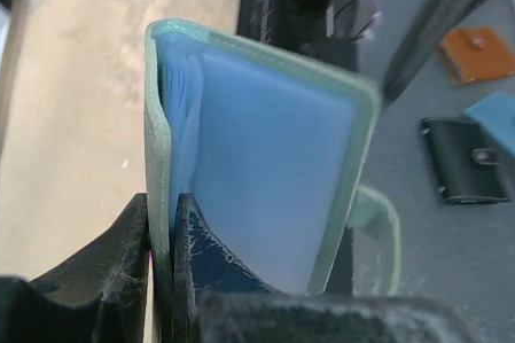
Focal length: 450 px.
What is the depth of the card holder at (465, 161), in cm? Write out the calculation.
Actual span: about 10.5 cm
Opposite edges: (451, 118), (476, 203)
Span in the image = sqrt((476 - 451)^2 + (203 - 118)^2) = 89 px
Distance = focal length * actual span / span in the image = 450 * 10.5 / 89 = 53.1 cm
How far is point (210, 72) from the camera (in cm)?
14.9
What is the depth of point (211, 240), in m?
0.101
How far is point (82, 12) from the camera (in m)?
0.534
